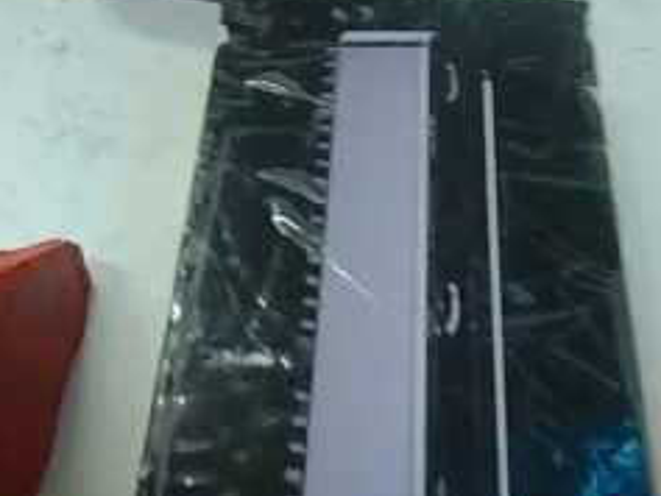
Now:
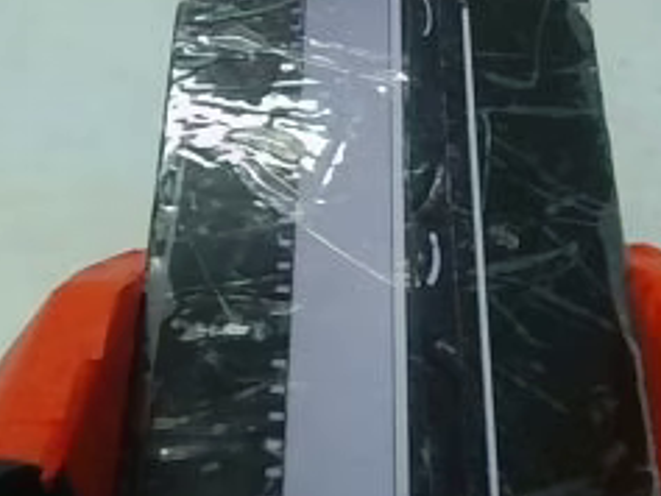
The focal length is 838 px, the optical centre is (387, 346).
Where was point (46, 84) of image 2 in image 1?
out of view
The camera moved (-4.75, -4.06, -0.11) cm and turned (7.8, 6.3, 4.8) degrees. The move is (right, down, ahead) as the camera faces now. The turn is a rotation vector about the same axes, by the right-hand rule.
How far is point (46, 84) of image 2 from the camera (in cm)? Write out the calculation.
Match in image 1: out of view, so can't triangulate
Estimated depth ≈ 18.3 cm
